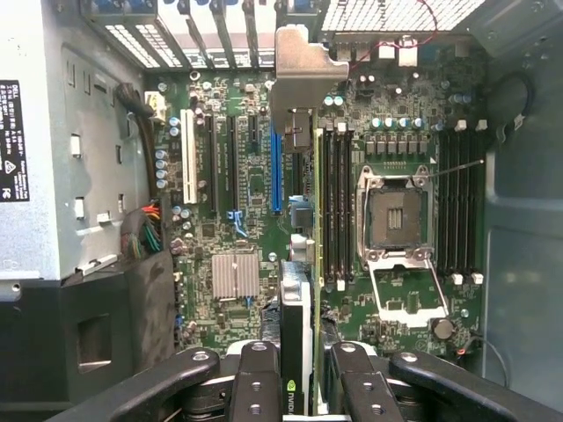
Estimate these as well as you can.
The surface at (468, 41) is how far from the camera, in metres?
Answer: 0.30 metres
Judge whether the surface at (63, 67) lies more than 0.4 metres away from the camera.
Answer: No
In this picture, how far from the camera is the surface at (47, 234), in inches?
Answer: 7 inches
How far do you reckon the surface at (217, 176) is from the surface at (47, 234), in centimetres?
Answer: 17 centimetres
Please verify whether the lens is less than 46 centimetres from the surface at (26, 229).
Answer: Yes
